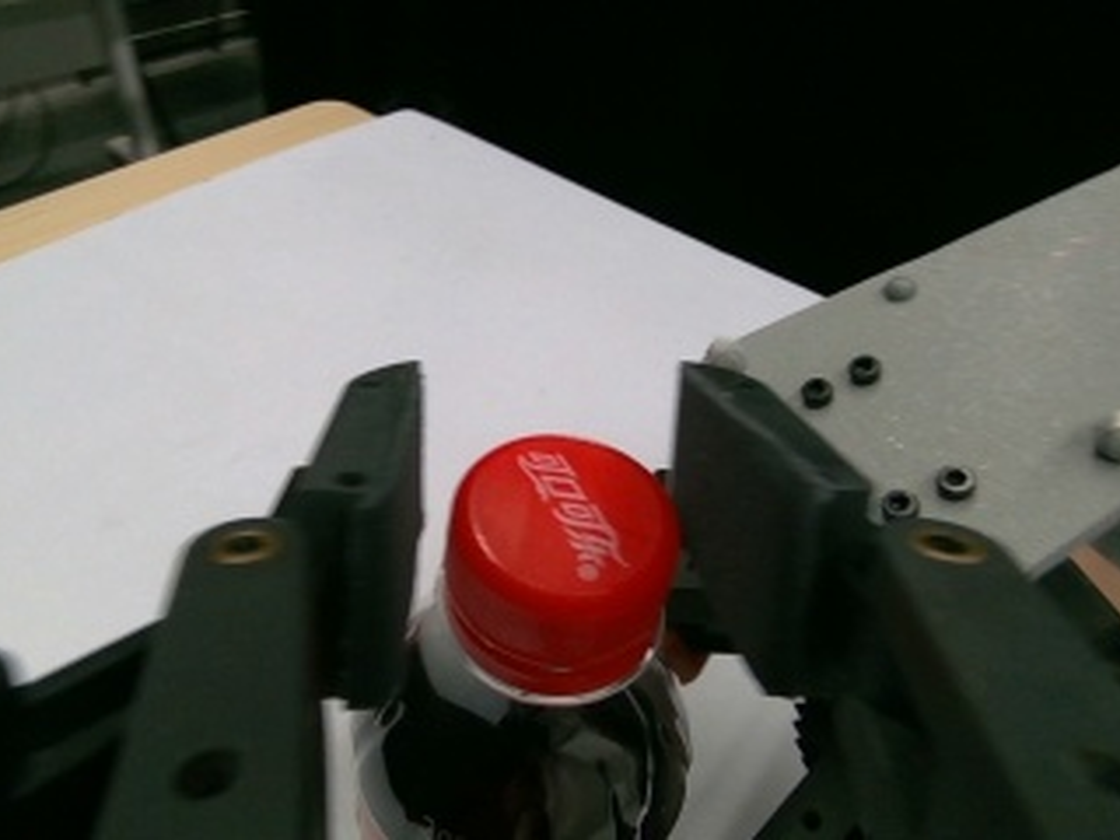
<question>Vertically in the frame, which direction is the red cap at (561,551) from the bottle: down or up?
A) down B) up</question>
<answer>B</answer>
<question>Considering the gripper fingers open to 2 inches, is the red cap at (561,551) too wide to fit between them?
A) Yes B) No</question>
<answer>B</answer>
